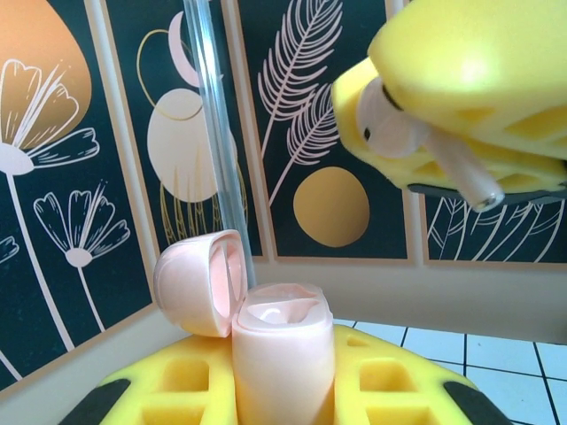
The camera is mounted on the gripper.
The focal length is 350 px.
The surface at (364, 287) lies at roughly 775 mm from the camera.
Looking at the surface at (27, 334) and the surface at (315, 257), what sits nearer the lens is the surface at (27, 334).
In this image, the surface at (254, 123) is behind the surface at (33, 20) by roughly 301 mm.
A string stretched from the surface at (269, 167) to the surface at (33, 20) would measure 491 mm.
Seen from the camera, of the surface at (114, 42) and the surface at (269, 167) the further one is the surface at (269, 167).
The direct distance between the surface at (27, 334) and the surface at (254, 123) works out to 579 mm.
